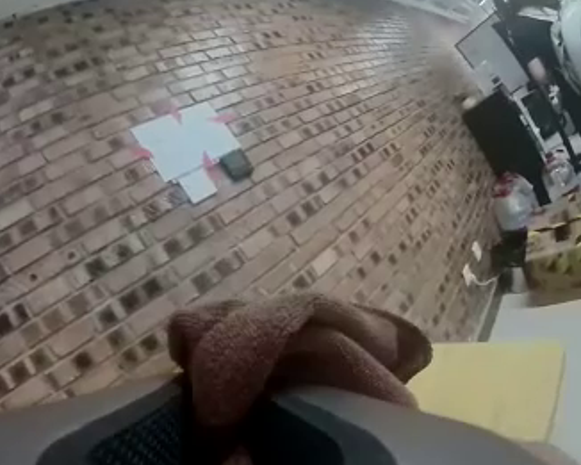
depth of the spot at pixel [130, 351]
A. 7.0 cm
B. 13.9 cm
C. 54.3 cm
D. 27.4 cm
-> C
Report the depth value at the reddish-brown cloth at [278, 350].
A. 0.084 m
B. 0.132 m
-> A
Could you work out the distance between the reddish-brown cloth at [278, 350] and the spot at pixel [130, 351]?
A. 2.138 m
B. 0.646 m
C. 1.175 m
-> B
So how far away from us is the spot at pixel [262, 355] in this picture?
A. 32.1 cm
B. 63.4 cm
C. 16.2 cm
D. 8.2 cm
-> D
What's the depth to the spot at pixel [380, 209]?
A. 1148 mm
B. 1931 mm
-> A
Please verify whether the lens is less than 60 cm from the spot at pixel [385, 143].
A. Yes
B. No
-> B
